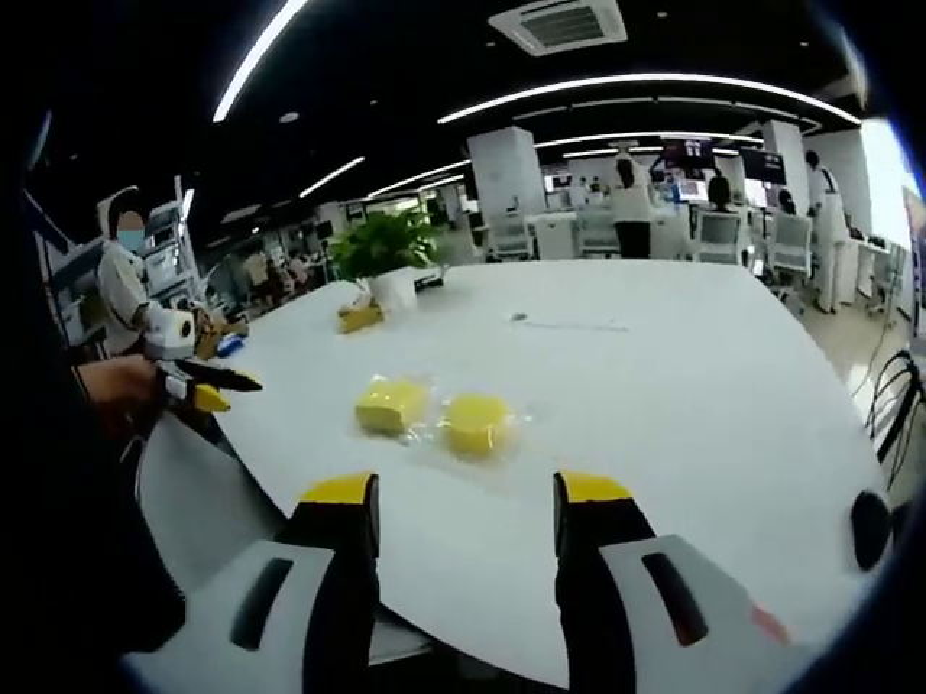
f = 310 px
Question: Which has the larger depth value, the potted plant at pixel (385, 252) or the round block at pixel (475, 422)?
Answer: The potted plant.

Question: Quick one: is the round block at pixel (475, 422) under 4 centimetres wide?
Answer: No.

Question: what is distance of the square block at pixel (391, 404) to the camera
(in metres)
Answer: Somewhere near 0.403 metres.

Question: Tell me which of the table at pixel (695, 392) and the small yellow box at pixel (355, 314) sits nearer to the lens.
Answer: Pretty sure it's the table.

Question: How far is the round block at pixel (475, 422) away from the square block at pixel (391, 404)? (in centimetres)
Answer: Roughly 12.8 centimetres.

